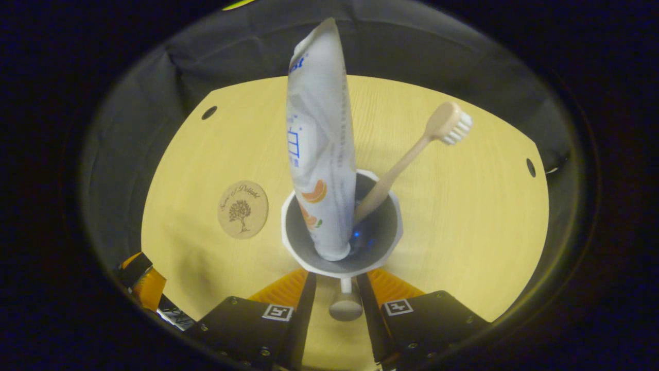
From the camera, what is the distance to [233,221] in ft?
0.707

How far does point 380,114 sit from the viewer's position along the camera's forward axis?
0.831 feet

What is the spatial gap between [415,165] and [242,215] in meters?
0.257

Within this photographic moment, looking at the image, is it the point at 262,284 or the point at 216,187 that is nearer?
the point at 262,284

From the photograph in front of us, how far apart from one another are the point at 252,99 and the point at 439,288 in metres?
0.564

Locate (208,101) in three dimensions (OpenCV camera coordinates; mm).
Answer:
(-420, -411, 396)

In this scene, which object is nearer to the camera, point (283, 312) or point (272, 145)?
point (283, 312)

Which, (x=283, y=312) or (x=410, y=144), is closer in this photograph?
(x=283, y=312)

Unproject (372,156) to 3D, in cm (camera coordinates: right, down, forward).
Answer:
(6.9, -7.4, 23.3)

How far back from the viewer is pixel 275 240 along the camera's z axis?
20.2cm

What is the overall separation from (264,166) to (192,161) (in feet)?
0.731

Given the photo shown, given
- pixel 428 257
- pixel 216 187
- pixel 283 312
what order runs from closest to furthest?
pixel 283 312 < pixel 428 257 < pixel 216 187

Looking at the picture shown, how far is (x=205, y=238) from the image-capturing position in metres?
0.222

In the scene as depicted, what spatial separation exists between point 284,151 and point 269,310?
229 mm

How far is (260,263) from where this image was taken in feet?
0.646

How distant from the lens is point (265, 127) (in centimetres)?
26.7

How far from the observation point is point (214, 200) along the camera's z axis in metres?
0.236

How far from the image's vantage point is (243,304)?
0.222ft

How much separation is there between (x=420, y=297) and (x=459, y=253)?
0.162 m

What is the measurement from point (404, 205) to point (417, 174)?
0.186ft

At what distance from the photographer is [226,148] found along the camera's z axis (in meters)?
0.268

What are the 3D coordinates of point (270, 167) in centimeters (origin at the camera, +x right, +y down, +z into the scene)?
(-8.0, -5.7, 23.4)

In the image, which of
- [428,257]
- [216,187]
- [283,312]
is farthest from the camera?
[216,187]
